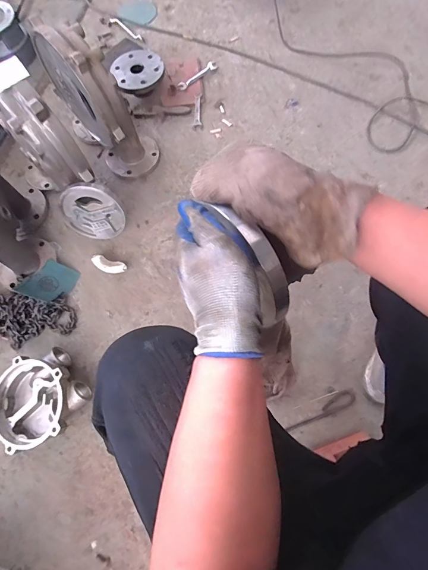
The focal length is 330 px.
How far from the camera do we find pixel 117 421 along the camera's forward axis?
330mm

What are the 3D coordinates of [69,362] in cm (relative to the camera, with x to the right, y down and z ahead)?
(-37.1, 20.0, 85.5)

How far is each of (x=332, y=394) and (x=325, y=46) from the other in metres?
1.220

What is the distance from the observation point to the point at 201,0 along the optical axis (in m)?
1.333

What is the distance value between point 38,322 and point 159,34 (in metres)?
1.159

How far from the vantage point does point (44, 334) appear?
899 millimetres

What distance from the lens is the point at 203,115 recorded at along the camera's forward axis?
1136 mm

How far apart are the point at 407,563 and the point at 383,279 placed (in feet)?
0.758

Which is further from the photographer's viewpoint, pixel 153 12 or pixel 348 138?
pixel 153 12

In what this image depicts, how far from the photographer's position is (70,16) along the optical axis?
137.4cm

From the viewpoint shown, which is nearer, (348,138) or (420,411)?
(420,411)

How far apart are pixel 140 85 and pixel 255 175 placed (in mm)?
1001

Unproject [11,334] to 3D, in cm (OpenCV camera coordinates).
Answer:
(-54.8, 13.4, 89.9)

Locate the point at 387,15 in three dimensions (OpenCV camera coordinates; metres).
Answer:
(0.653, -1.012, 1.246)

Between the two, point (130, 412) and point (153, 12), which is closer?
point (130, 412)

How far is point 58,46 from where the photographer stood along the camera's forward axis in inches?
30.52

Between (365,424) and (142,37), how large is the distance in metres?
1.518

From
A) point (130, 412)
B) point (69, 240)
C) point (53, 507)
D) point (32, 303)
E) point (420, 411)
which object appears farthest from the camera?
point (69, 240)

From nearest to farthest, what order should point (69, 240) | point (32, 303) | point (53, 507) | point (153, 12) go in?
point (53, 507), point (32, 303), point (69, 240), point (153, 12)

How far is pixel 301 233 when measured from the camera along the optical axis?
32.2 centimetres

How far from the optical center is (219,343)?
0.882 ft

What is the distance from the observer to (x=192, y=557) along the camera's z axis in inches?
9.30

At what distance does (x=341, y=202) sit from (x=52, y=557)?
3.019 feet
